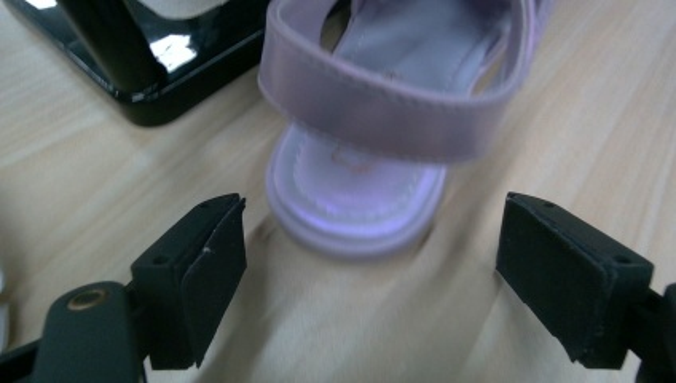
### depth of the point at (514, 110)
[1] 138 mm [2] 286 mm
1

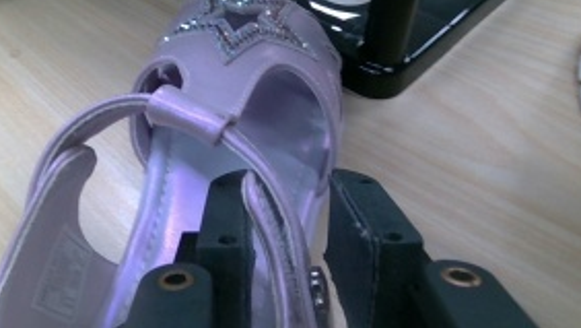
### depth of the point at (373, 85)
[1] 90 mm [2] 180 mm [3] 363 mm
2

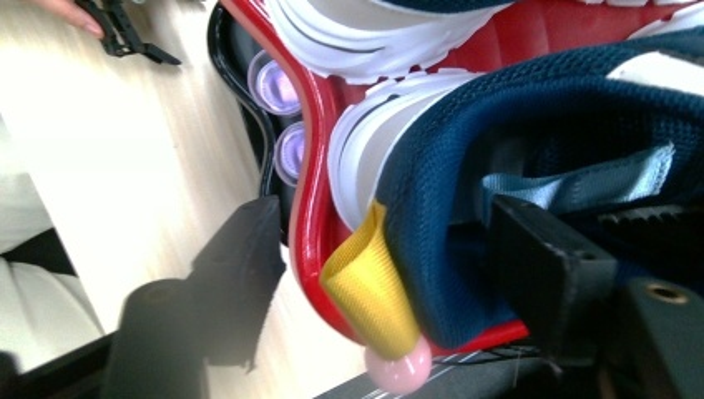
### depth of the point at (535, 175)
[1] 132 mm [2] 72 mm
1

